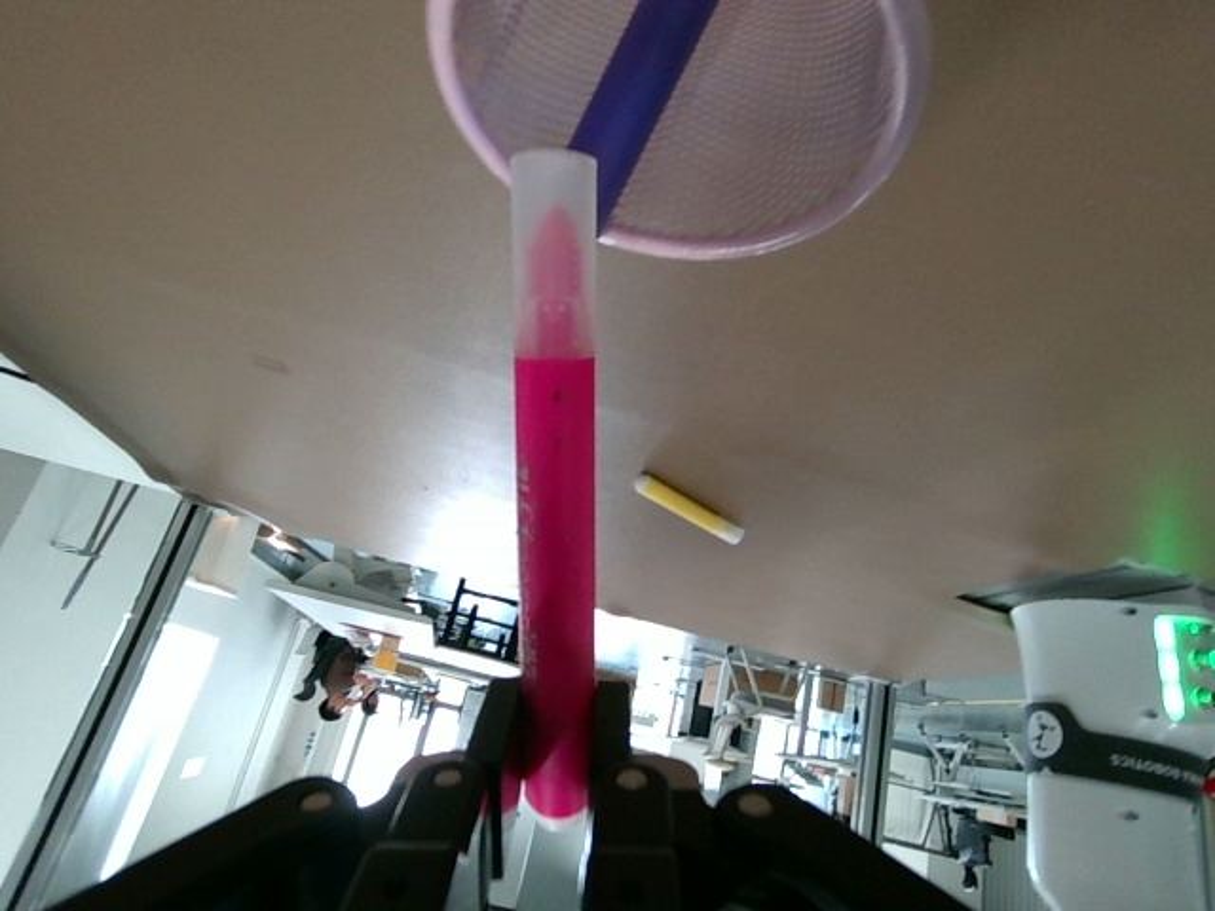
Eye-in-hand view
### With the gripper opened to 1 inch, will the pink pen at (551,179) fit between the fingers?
yes

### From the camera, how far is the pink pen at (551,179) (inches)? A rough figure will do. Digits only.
5

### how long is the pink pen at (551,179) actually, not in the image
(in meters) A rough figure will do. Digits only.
0.12

